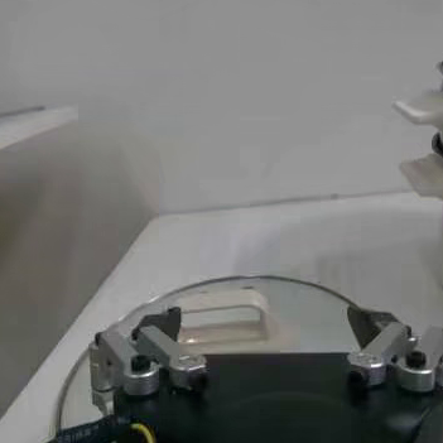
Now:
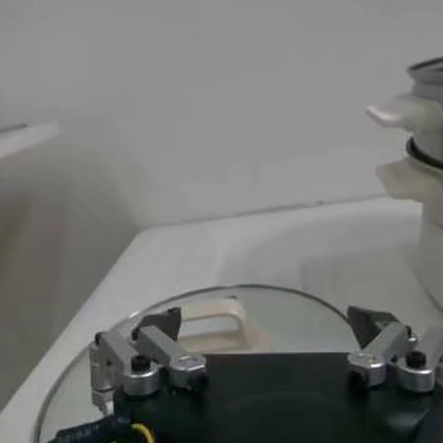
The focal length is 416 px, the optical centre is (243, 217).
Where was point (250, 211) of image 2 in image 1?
[264, 202]
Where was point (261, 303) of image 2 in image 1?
[278, 295]
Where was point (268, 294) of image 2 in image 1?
[284, 286]
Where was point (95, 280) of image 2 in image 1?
[106, 265]
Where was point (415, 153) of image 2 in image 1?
[441, 150]
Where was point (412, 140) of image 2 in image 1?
[438, 137]
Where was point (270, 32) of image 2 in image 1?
[293, 22]
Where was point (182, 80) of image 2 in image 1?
[201, 67]
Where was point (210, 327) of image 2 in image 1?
[230, 317]
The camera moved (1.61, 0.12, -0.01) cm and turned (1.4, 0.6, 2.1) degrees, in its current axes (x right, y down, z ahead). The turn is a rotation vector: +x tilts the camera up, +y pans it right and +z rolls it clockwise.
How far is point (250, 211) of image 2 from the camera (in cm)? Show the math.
Match in image 1: (264, 202)
Lens distortion: small
Corrected for the turn = (264, 202) rotated by (-1.4, -0.6, -2.1) degrees = (259, 211)
Disparity in x = 259 - 250 = 9 px, too small to triangulate
Estimated depth ≈ 72.3 cm
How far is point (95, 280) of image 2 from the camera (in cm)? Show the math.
Match in image 1: (106, 265)
Lens distortion: small
Corrected for the turn = (106, 265) rotated by (-1.4, -0.6, -2.1) degrees = (103, 281)
Disparity in x = 103 - 95 = 8 px, too small to triangulate
Estimated depth ≈ 79.0 cm
